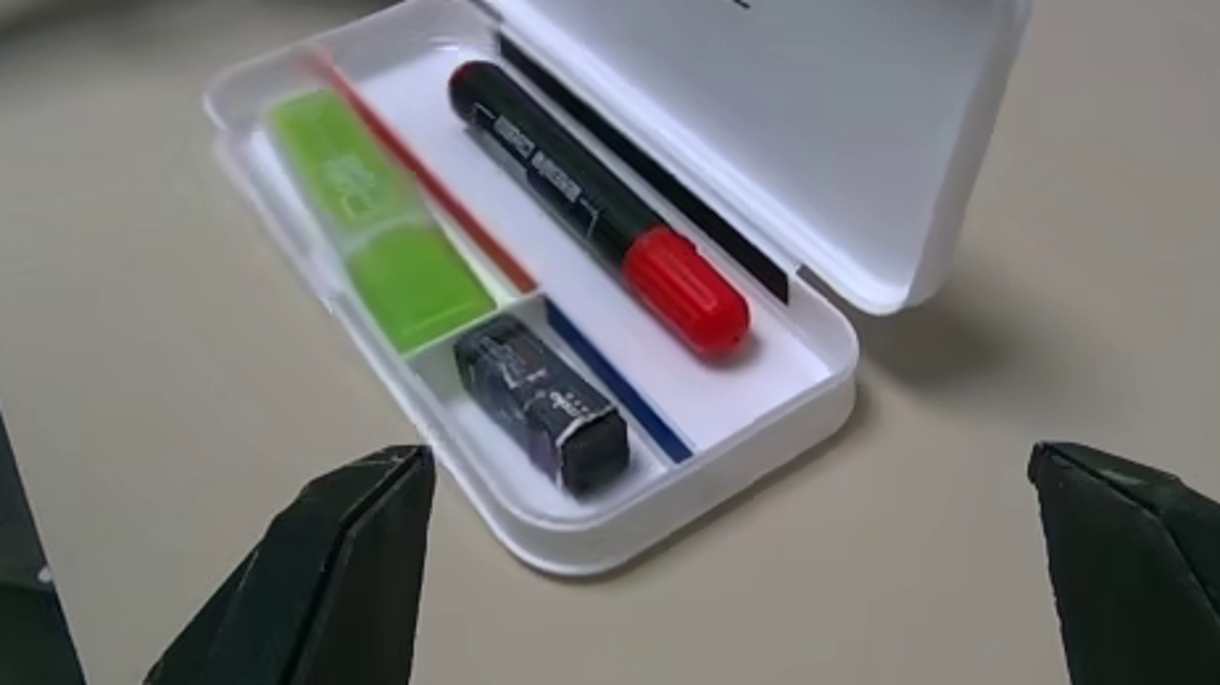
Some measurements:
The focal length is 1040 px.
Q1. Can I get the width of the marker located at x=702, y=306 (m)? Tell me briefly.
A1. Around 0.017 metres across.

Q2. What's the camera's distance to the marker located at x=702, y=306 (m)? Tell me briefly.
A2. I'd say 0.228 metres.

